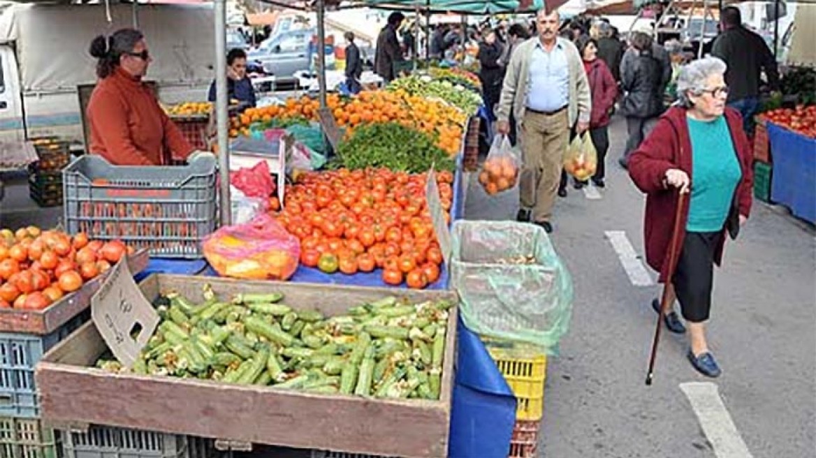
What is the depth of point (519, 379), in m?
3.529
